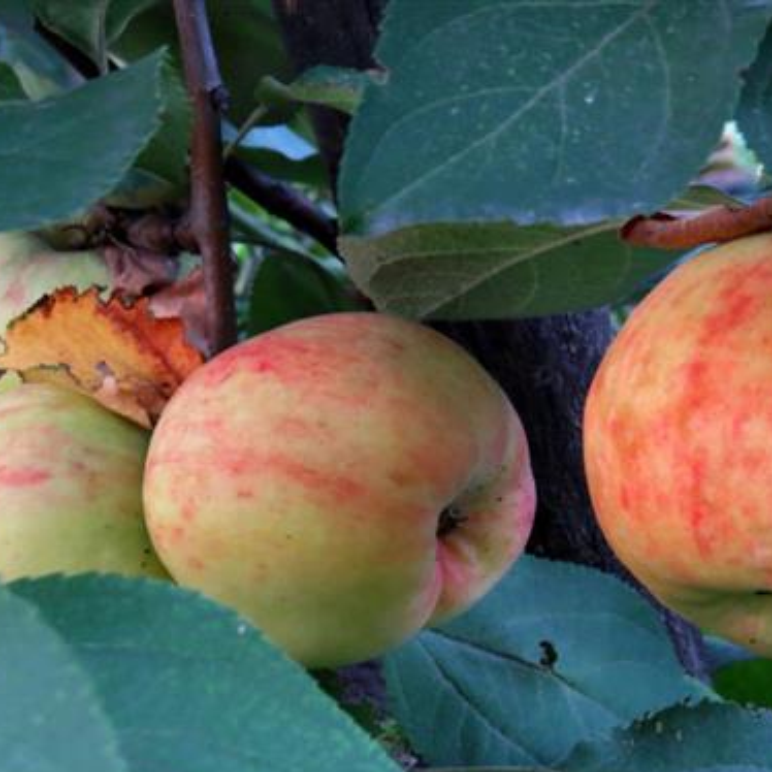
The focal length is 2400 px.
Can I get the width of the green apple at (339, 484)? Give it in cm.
Around 6.4 cm.
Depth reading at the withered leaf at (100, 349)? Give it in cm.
Around 43.6 cm.
